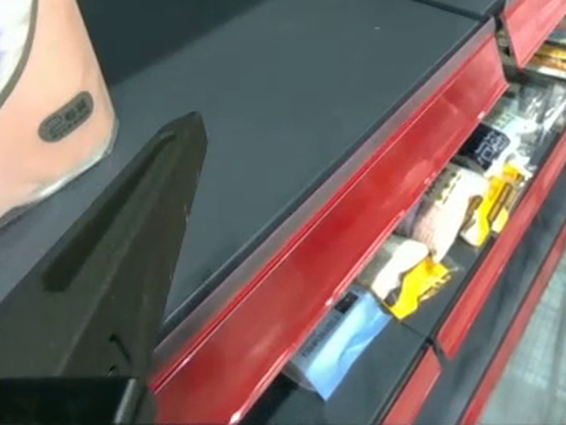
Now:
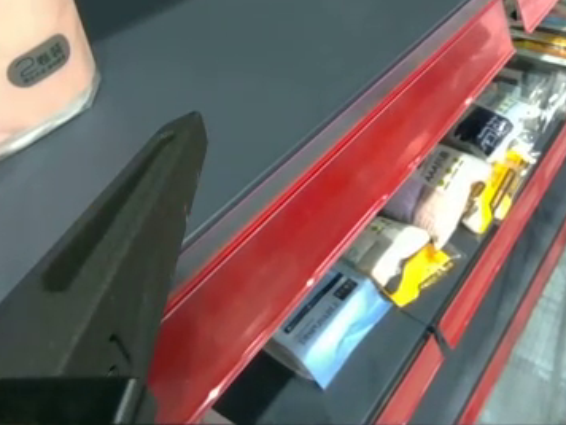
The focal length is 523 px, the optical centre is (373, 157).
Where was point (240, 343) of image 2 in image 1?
[253, 377]
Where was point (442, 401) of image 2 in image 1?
[441, 410]
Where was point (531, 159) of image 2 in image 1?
[528, 173]
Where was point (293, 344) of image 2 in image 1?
[296, 357]
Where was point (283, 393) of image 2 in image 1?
[286, 404]
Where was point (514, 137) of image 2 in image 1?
[511, 151]
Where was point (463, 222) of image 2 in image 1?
[461, 235]
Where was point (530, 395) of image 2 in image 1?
[528, 401]
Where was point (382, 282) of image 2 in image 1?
[382, 295]
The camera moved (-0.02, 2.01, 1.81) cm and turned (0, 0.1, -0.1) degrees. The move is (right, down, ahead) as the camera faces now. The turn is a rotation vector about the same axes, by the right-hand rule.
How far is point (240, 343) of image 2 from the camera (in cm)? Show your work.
Same point in image 1: (253, 377)
Lens distortion: small
With the camera's turn undone = (253, 377) rotated by (0, -0.1, 0.1) degrees = (252, 377)
Disparity in y = 377 - 343 = 34 px
Pixels from centre = 377 - 157 = 220 px
Depth = (focal length * move down - pixels from centre * move ahead) / disparity = (523 * 2.01 - 220 * 1.81) / 34 = (1051.23 - 398.2) / 34 = 653.03 / 34 = 19.2 cm
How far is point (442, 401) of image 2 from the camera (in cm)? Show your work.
Same point in image 1: (441, 410)
Lens distortion: small
With the camera's turn undone = (441, 410) rotated by (0, -0.1, 0.1) degrees = (440, 410)
Disparity in y = 410 - 401 = 9 px, too small to triangulate
Estimated depth ~ 88.1 cm
